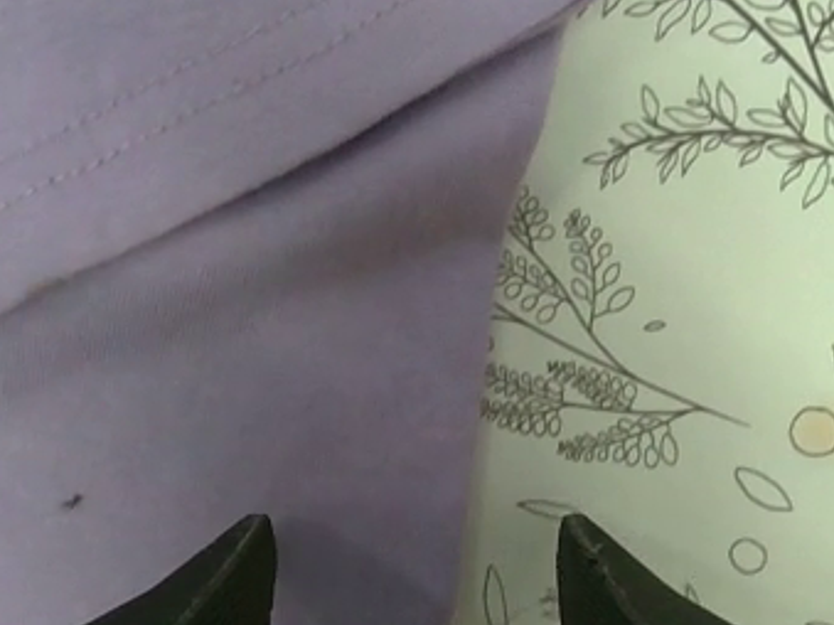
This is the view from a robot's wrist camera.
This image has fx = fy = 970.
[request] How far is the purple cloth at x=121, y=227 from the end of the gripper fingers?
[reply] around 6.4 cm
